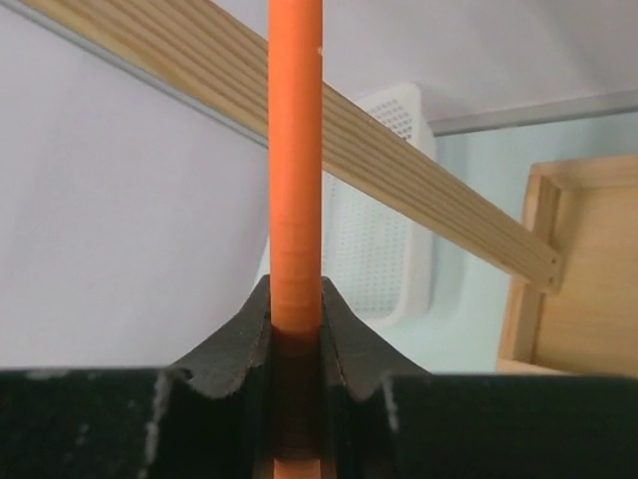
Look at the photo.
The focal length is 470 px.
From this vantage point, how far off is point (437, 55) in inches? The camera is 23.0 inches from point (437, 55).
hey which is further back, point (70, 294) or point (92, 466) I think point (70, 294).
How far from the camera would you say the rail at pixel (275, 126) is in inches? Estimated at 3.6 inches.
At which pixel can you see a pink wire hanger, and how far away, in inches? I can't answer that: there isn't a pink wire hanger in the photo.
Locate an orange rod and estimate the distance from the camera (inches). (292, 173), 3.7 inches
